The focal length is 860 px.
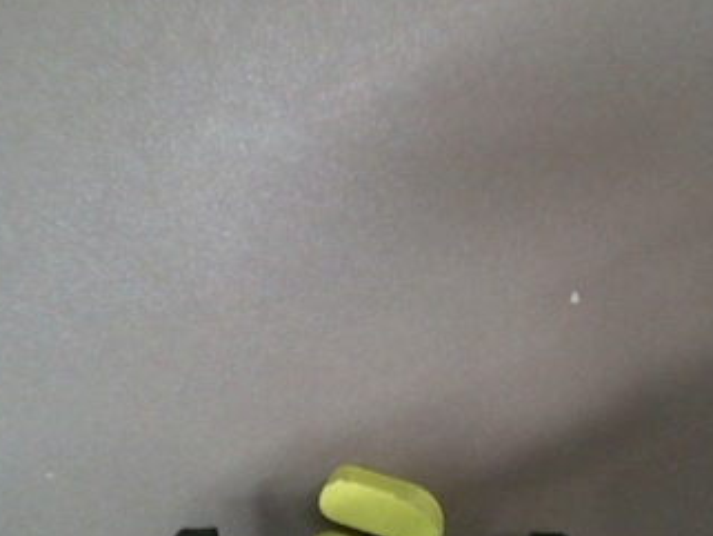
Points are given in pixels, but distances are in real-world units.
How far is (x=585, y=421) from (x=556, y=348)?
15 mm

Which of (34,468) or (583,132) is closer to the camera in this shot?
(583,132)

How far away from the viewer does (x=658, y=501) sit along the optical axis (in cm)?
15.5

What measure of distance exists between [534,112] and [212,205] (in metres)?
0.06

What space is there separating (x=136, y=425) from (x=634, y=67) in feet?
0.38

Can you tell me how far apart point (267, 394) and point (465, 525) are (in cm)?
4.5

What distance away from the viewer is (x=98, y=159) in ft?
0.54

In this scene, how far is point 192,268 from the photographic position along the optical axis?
0.17m

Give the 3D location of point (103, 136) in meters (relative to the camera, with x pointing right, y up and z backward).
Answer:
(-0.047, 0.025, -0.165)

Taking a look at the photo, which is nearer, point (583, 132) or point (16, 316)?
point (583, 132)

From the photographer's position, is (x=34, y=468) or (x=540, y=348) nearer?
(x=540, y=348)

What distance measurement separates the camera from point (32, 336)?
17.4cm

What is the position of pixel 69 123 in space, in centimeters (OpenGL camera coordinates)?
(-5.3, 2.7, -16.6)

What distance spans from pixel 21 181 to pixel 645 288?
119mm

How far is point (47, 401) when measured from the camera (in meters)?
0.18

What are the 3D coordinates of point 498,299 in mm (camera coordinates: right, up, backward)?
(26, -6, -155)

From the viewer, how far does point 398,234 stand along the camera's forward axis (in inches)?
6.18

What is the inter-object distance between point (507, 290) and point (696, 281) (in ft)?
0.11

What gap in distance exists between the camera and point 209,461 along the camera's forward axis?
171mm

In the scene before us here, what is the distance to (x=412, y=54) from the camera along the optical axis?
152mm

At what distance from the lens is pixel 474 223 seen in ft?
0.51
